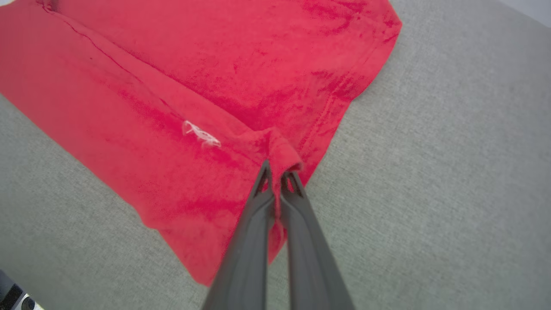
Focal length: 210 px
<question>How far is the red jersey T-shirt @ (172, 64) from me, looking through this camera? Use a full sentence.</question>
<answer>The red jersey T-shirt @ (172, 64) sits 16.9 centimeters from the camera.</answer>
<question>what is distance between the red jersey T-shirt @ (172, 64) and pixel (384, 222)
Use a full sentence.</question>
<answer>The red jersey T-shirt @ (172, 64) and pixel (384, 222) are 20.2 centimeters apart.</answer>
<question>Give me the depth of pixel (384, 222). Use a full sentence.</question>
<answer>The estimated depth of pixel (384, 222) from the camera is 14.6 centimeters.</answer>
